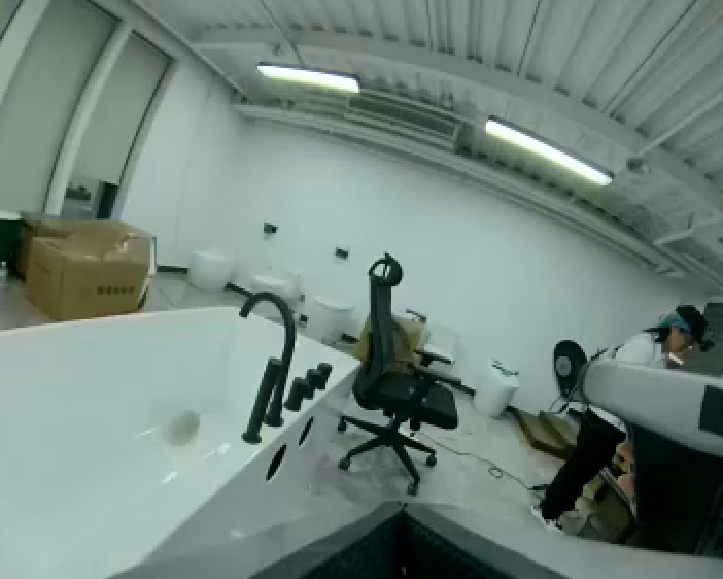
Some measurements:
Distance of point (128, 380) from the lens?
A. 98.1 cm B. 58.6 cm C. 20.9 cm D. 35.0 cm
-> A
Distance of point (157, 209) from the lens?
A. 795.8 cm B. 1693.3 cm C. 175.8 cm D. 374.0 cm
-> D
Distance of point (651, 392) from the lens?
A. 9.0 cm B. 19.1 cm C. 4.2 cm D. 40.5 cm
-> A
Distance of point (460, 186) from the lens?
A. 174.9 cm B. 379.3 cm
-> B
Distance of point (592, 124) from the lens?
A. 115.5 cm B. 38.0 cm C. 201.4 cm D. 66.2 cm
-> C
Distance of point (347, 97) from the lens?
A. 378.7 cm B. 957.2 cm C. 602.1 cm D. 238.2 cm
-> A
